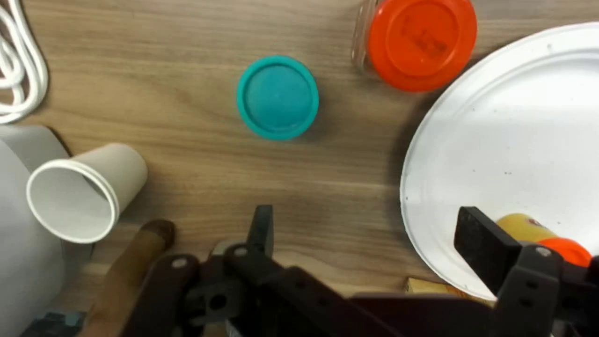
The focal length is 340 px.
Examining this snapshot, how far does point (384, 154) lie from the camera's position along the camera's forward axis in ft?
0.895

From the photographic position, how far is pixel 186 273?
10.2cm

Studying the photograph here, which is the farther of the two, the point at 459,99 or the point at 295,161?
the point at 295,161

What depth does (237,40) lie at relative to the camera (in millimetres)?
249

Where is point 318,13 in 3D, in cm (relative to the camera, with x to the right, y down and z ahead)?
(1.2, -10.9, 23.7)

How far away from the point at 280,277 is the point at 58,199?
237 millimetres

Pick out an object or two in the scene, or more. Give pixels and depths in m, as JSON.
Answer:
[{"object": "red-capped jar", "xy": [422, 43], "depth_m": 0.141}, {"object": "white plate", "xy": [506, 117], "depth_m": 0.253}, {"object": "desk", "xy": [336, 159], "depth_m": 0.277}, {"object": "teal-lidded tub", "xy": [277, 97], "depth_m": 0.211}, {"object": "yellow tub", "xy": [526, 227], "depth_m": 0.259}]

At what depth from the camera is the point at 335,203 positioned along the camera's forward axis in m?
0.293

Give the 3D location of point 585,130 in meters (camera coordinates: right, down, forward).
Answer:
(0.208, -0.030, 0.252)

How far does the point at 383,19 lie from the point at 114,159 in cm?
21.9

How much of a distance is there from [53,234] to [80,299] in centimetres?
14.0

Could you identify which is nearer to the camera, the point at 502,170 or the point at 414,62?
the point at 414,62

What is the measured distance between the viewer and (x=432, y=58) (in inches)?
5.62

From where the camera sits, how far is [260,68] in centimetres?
20.4

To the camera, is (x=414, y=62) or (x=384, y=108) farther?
(x=384, y=108)

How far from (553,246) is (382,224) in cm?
11.9

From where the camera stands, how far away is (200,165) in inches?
11.40

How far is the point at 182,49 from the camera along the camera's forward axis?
0.254 metres
